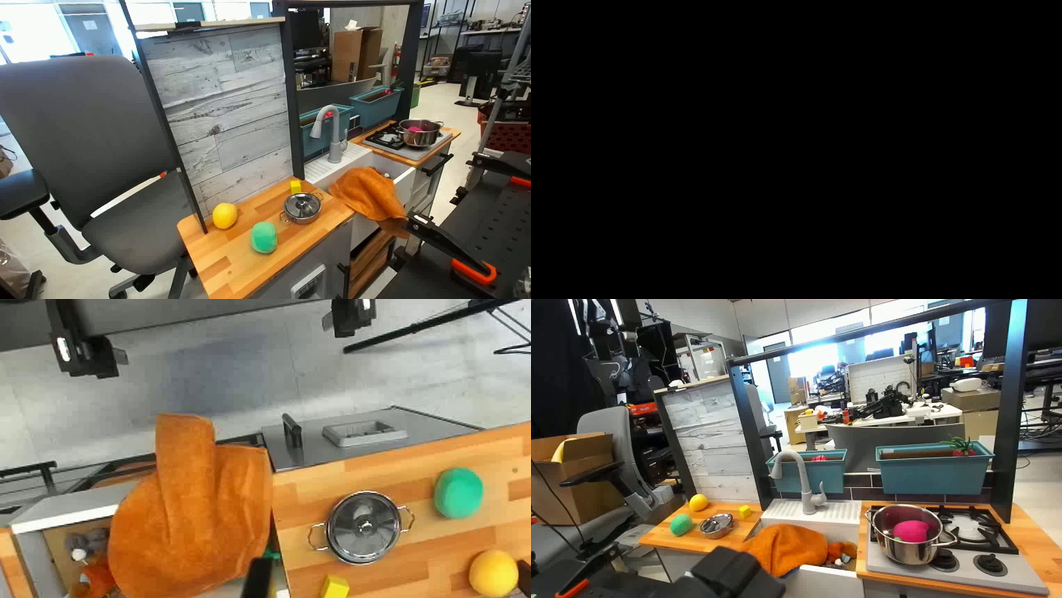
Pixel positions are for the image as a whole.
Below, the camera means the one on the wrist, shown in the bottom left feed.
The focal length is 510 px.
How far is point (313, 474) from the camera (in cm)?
67.9
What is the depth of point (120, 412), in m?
1.195
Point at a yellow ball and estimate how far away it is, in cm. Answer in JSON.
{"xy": [493, 574], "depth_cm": 72.2}
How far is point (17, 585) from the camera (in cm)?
65.1
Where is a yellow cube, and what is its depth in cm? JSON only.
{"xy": [335, 591], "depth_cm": 70.4}
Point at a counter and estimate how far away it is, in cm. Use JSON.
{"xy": [515, 532], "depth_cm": 74.0}
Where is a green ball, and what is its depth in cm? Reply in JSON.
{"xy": [458, 493], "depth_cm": 68.3}
